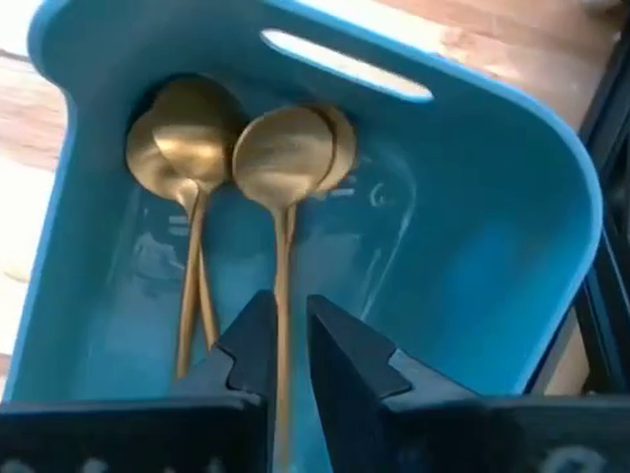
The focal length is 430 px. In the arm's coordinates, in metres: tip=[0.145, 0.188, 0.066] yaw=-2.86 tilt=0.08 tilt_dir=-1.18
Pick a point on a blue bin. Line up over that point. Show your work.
Blue bin: pixel (58, 264)
Going straight down, the gripper lands at: (289, 240)
Gap right in the image ≈ -0.080 m
Gap up in the image ≈ -0.001 m
Image right, in the arm's axes = (cos(yaw), sin(yaw)) = (cos(-2.86), sin(-2.86)) = (-0.961, -0.278)
Image up, in the arm's axes = (-sin(yaw), cos(yaw)) = (0.278, -0.961)
Move = gap right × image right + gap up × image up = -0.080 × (-0.961, -0.278) + (-0.001) × (0.278, -0.961) = (0.077, 0.023) m
New position = tip + move = (0.145, 0.188) + (0.077, 0.023) = (0.222, 0.211) m
Distance to move = √(0.077² + 0.023²) = 0.080 m
Lined up before the move (within 0.02 m)? 0.080 ≥ 0.02, so no
